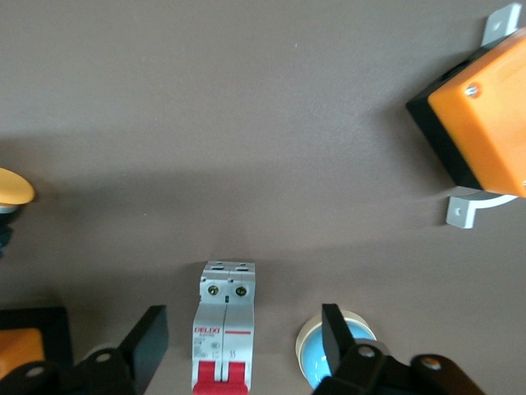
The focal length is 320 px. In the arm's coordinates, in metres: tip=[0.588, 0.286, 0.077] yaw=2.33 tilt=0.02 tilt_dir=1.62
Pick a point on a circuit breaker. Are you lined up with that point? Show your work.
Circuit breaker: pixel (224, 327)
Going straight down, the gripper lands at: (246, 283)
Error right in the image ≈ -0.012 m
Error up in the image ≈ -0.017 m
Image right, in the arm's axes = (cos(yaw), sin(yaw)) = (cos(2.33), sin(2.33)) = (-0.688, 0.725)
Image up, in the arm's axes = (-sin(yaw), cos(yaw)) = (-0.725, -0.688)
Move = error right × image right + error up × image up = -0.012 × (-0.688, 0.725) + (-0.017) × (-0.725, -0.688) = (0.021, 0.003) m
New position = tip + move = (0.588, 0.286) + (0.021, 0.003) = (0.609, 0.289) m
Distance to move = √(0.021² + 0.003²) = 0.021 m
Lined up (within 0.02 m)? 0.021 ≥ 0.02, so no
